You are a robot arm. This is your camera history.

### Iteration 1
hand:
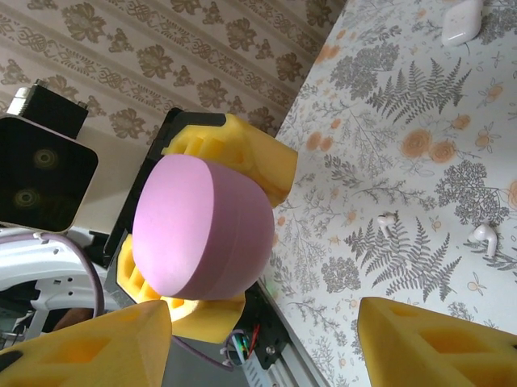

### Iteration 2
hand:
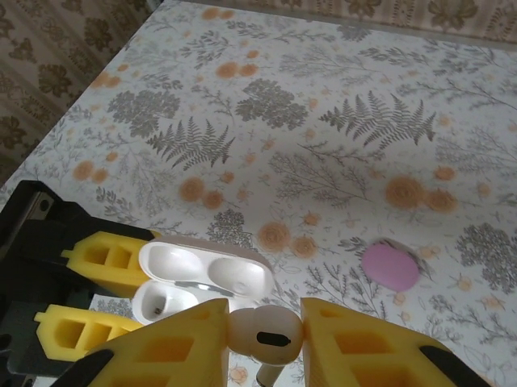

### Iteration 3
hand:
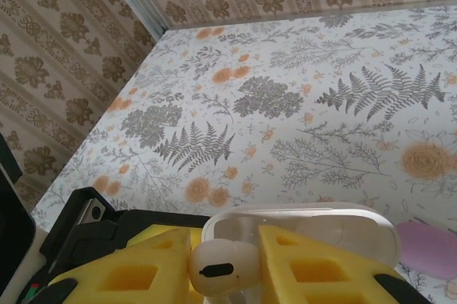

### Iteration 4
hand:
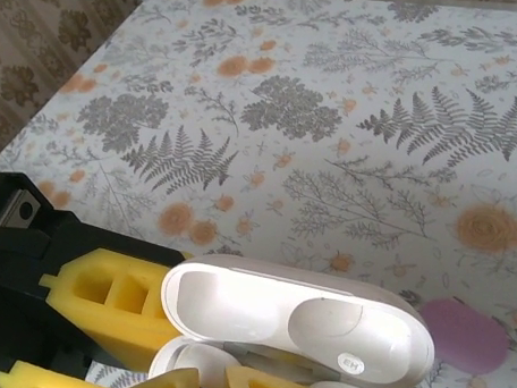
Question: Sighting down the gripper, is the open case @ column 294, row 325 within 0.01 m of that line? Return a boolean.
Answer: false

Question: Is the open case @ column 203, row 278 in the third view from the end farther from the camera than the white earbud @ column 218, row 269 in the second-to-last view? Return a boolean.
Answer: true

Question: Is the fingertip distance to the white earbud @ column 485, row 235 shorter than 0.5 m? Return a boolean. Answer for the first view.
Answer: true

